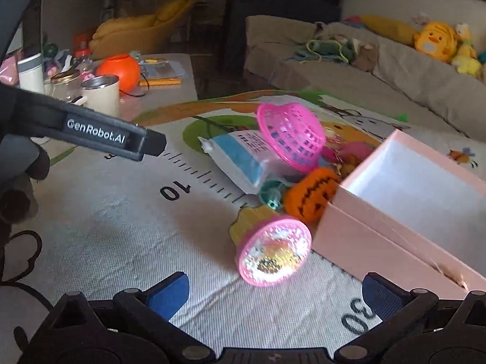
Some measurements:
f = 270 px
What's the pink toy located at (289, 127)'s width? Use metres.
0.072 m

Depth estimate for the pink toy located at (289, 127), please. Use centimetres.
22.8 cm

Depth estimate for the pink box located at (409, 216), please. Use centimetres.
29.5 cm

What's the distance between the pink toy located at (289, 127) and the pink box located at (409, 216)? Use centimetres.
18.3 cm

